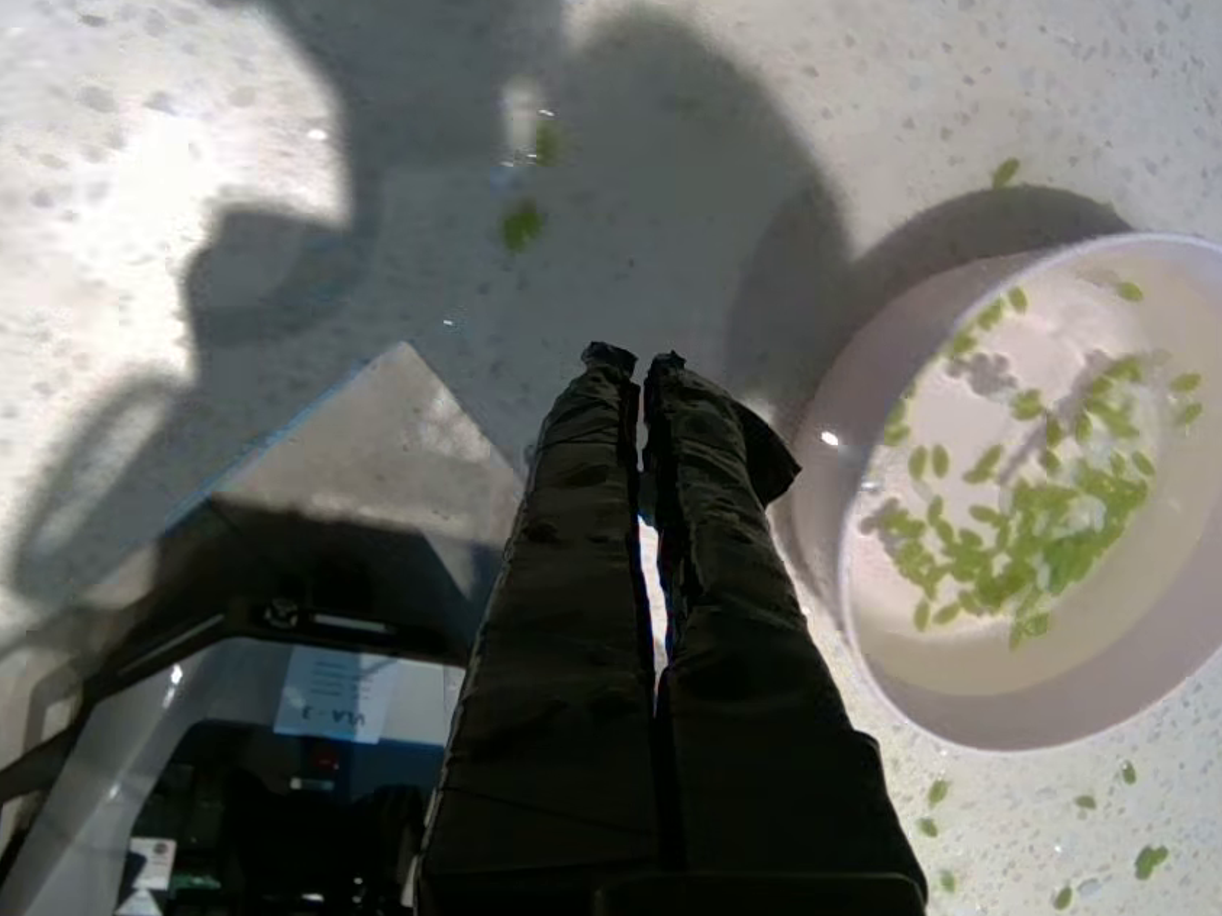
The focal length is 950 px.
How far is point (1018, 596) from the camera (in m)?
0.257
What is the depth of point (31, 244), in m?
0.184
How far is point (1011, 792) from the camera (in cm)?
31.7
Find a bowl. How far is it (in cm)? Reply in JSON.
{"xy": [1145, 309], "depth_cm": 23.5}
